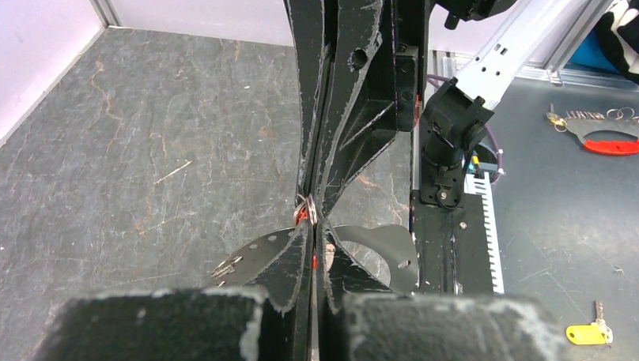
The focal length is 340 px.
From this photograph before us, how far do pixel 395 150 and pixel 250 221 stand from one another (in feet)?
0.92

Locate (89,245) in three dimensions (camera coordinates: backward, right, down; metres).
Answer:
(-0.490, -0.333, 0.094)

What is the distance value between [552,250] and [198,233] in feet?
1.72

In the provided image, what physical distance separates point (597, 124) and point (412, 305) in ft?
2.65

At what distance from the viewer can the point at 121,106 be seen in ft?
2.12

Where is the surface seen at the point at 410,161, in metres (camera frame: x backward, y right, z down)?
(-0.591, 0.158, -0.033)

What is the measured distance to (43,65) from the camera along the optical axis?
675mm

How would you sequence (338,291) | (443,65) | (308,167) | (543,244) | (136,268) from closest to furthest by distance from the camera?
(338,291) → (308,167) → (136,268) → (543,244) → (443,65)

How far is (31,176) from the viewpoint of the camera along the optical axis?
21.73 inches

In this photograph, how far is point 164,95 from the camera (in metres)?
0.66

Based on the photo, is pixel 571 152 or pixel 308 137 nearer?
pixel 308 137

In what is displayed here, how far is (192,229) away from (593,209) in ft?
2.07

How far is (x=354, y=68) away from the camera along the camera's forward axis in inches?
6.20

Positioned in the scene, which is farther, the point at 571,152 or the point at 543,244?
the point at 571,152

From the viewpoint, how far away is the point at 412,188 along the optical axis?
561mm

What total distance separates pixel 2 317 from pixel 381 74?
0.56 m

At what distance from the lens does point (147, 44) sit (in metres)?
0.76

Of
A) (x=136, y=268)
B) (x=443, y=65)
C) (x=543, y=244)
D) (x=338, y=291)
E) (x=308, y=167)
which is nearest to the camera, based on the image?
(x=338, y=291)

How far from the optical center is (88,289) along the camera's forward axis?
1.490 feet

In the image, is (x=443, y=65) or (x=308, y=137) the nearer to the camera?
(x=308, y=137)

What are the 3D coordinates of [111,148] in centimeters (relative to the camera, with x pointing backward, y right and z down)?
(-59.0, -36.2, -5.6)

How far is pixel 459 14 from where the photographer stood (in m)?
0.26

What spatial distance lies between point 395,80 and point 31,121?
0.72 metres
